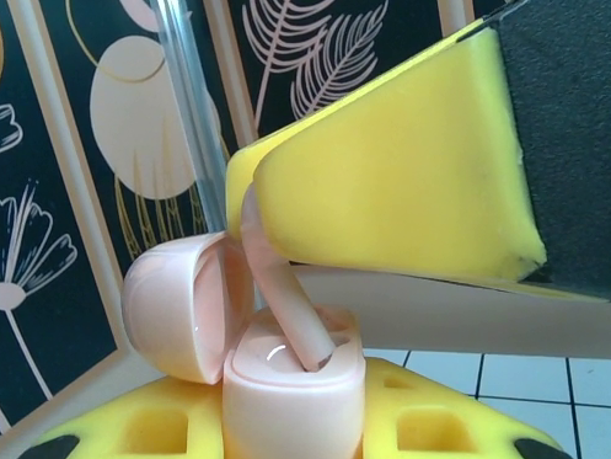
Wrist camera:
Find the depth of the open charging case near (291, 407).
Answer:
0.061 meters
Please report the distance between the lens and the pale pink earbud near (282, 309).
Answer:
0.075 meters
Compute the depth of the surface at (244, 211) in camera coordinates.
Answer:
0.078 meters
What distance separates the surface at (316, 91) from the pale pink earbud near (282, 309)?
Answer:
0.690 meters
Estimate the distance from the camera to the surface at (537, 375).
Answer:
0.606 meters
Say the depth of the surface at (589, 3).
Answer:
0.068 meters
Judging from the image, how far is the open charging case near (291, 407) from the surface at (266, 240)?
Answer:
0.026 meters
